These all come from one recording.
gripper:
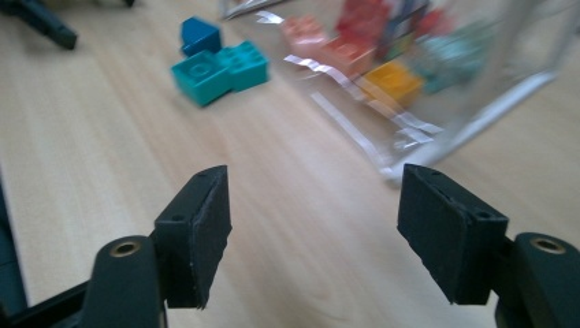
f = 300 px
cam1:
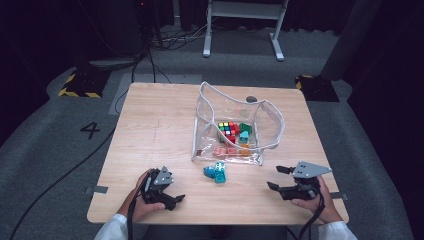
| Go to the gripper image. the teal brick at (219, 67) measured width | 1.5 inches |
